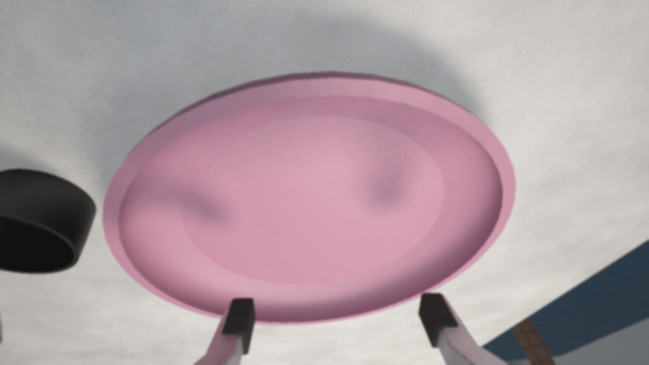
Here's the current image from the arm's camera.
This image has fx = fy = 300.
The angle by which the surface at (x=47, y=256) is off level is 85 degrees.
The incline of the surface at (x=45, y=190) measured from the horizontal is 83 degrees.
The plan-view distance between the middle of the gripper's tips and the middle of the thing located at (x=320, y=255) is 0.9 centimetres.
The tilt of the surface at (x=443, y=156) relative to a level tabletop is 22 degrees.
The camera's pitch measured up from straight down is 46 degrees.
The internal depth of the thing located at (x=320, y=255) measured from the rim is 1.7 centimetres.
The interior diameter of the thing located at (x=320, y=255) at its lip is 15.9 centimetres.
